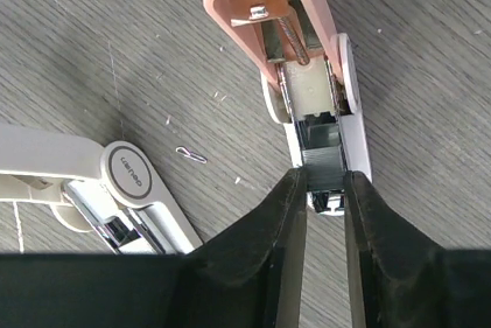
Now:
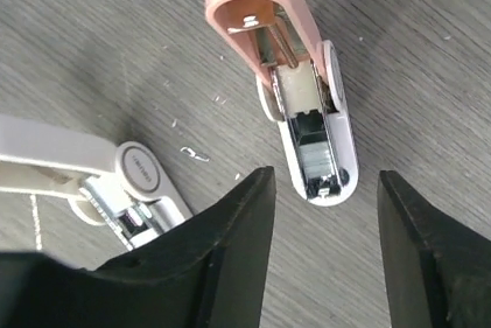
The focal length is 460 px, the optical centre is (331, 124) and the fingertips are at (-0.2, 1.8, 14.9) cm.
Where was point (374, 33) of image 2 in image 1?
[395, 24]
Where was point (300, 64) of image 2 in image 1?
[312, 61]
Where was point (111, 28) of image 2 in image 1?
[95, 12]
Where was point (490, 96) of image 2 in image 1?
out of view
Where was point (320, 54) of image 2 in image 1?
[335, 49]
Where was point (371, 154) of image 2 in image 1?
[387, 160]
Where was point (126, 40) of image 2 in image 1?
[113, 26]
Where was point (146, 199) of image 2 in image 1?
[135, 205]
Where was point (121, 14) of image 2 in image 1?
out of view
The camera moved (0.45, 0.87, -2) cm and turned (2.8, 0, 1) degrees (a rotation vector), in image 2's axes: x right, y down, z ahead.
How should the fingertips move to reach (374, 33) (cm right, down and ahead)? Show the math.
In image 1: (395, 24)
Lens distortion: small
With the camera's turn undone = (395, 24) rotated by (-2.8, 0, -1) degrees = (393, 46)
Shift in x = 393 - 374 = 19 px
Pixels from centre = 393 - 331 = 62 px
Depth = (focal length * move right - pixels from centre * move ahead) / shift = (460 * 0.45 - 62 * (-2)) / 19 = (207 - (-124)) / 19 = 331 / 19 = 17.4 cm
Right of the camera = (x - centre x) * depth / focal length = (374 - 331) * 17.4 / 460 = 1.6 cm
Down from the camera = (y - centre y) * depth / focal length = (33 - 124) * 17.4 / 460 = -3.4 cm
Offset = (right, down, depth) - fingertips = (1.6, -3.4, 17.4) - (-0.2, 1.8, 14.9) = (1.8, -5.2, 2.5) cm
Would the fingertips close on that exact spot? no
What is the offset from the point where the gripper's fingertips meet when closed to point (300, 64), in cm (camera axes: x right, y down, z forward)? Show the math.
In image 1: (312, 61)
Lens distortion: small
With the camera's turn undone = (312, 61) rotated by (-2.8, 0, -1) degrees = (311, 84)
Shift in y = 84 - 64 = 20 px
Pixels from centre = 84 - 124 = -40 px
Depth = (focal length * move down - pixels from centre * move ahead) / shift = (460 * 0.87 - (-40) * (-2)) / 20 = (400.2 - 80) / 20 = 320.2 / 20 = 16.0 cm
Right of the camera = (x - centre x) * depth / focal length = (300 - 331) * 16.0 / 460 = -1.1 cm
Down from the camera = (y - centre y) * depth / focal length = (64 - 124) * 16.0 / 460 = -2.1 cm
Offset = (right, down, depth) - fingertips = (-1.1, -2.1, 16.0) - (-0.2, 1.8, 14.9) = (-0.9, -3.9, 1.1) cm
Would the fingertips close on that exact spot? no
